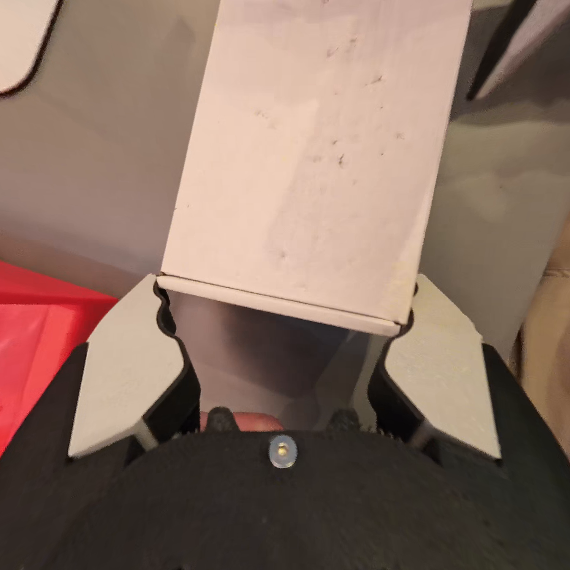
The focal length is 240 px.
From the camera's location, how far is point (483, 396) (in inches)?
2.48

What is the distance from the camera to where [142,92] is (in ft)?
0.529

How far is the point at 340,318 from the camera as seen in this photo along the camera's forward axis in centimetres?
9.0

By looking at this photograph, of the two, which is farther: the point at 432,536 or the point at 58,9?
the point at 58,9

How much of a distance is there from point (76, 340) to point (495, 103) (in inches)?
11.34

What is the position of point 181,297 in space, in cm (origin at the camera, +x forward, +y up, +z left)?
(16.3, -0.8, 7.1)

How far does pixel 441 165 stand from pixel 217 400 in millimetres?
221

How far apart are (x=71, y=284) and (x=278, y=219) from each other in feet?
0.480

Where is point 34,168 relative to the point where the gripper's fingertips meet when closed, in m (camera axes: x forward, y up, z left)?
(0.018, 0.068, 0.169)

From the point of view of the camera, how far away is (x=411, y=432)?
60 mm

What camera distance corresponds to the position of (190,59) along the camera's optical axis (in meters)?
0.161

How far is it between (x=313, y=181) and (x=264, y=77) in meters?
0.051

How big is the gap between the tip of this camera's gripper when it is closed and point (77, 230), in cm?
14.4

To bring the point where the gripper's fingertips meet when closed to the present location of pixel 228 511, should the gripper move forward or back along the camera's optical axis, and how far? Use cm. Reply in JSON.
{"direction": "back", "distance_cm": 10.1}

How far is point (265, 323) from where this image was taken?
0.163m

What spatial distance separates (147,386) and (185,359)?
11mm

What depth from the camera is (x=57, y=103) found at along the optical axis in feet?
0.528

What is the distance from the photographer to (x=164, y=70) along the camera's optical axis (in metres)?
0.161

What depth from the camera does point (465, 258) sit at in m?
0.163

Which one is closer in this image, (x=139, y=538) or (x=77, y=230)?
(x=139, y=538)

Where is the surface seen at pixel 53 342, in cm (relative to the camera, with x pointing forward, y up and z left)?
(10.9, -2.6, 10.6)

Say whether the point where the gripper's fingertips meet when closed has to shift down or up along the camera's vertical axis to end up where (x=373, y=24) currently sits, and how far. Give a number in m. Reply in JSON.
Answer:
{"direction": "up", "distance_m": 0.093}

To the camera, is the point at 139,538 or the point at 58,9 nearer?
the point at 139,538

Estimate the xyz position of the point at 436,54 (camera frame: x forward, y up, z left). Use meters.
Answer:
(0.089, 0.086, -0.057)

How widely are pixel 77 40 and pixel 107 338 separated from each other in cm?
21.4
